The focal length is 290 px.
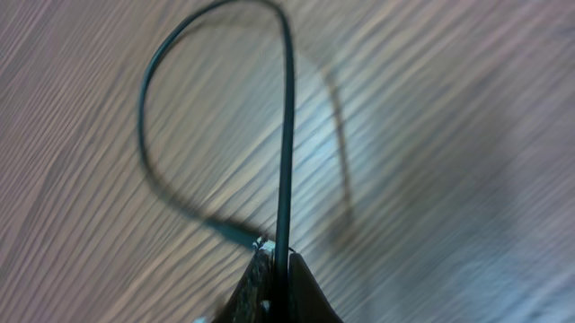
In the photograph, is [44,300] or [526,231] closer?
[526,231]

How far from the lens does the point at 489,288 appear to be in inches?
6.03

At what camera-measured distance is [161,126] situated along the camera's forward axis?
0.683ft

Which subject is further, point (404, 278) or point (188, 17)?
point (188, 17)

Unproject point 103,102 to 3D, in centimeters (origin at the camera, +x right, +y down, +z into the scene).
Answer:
(-14.0, -4.4, 22.3)

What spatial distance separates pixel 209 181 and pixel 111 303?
130 mm

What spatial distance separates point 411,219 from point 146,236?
0.181m

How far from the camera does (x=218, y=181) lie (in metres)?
0.196

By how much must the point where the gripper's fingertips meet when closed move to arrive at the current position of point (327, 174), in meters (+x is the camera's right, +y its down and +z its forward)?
(0.026, -0.026, 0.081)

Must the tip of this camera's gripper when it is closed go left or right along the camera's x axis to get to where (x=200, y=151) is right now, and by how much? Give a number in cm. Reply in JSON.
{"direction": "left", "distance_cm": 5.7}

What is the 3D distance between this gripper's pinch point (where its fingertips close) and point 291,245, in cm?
9.0

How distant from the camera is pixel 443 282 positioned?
0.522 feet

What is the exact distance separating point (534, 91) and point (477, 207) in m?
0.065

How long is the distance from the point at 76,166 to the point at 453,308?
0.917 feet

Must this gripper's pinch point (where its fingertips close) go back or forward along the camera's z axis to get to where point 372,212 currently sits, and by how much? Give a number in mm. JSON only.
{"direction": "forward", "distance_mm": 74}

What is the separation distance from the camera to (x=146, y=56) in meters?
0.211

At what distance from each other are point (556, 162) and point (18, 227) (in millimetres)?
387

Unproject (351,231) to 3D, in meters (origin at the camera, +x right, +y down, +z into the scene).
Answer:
(0.040, 0.043, 0.173)

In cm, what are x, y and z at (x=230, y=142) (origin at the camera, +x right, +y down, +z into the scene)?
(-3.6, -1.2, 19.3)

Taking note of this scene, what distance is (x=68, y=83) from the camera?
232 mm

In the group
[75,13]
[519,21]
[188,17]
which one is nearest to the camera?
[519,21]

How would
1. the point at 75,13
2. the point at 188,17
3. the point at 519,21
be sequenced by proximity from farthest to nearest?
the point at 75,13 → the point at 188,17 → the point at 519,21

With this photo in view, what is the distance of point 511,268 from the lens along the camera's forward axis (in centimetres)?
15.0

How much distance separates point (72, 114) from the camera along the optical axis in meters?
0.232

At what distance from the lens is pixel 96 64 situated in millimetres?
224

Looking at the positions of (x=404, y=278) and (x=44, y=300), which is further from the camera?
(x=44, y=300)

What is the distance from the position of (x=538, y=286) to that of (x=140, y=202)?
0.247 meters
